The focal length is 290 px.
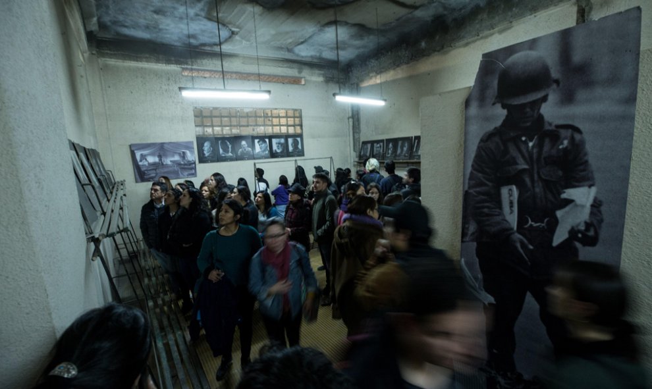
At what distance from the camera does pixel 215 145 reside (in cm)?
810

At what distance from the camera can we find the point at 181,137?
25.2 ft

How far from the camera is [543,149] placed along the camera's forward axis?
1.79 metres

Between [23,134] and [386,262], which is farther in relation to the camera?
[386,262]

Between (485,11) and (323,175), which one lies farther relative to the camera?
(485,11)

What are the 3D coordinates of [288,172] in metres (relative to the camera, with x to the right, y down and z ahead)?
(-1.21, -0.72, 9.22)

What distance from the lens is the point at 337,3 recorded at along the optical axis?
572 centimetres

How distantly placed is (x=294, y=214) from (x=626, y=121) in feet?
10.4

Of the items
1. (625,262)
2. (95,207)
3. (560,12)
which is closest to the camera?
(625,262)

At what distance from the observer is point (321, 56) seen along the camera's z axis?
8891mm

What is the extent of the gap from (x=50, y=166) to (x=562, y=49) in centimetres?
269

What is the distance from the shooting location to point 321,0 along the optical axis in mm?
5598

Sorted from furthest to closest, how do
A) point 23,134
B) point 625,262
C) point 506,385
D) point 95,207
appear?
point 95,207, point 506,385, point 625,262, point 23,134

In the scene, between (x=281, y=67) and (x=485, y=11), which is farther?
(x=281, y=67)

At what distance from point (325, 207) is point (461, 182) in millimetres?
1780

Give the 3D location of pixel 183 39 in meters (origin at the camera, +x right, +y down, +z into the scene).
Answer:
(-3.47, -3.76, 7.02)

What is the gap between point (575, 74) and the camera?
1641 millimetres

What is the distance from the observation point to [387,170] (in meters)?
6.07

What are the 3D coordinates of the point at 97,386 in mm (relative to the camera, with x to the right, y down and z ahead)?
(-615, 517, 775)

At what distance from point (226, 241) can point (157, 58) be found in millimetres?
6942

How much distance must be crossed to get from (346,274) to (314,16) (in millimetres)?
5896

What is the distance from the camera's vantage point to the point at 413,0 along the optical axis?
587cm

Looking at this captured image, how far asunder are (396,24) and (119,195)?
6.82 meters
